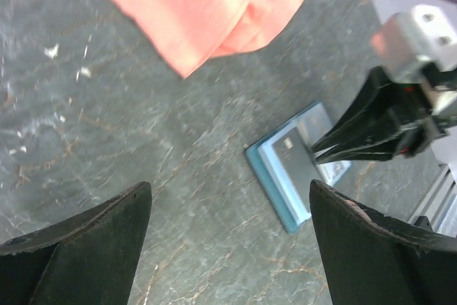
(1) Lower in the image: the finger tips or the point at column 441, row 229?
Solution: the point at column 441, row 229
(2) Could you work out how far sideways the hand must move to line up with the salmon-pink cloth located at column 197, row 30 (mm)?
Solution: left 30
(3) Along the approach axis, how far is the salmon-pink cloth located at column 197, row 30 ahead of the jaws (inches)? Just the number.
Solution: 6.9
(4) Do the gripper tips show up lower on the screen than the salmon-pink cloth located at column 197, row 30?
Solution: yes
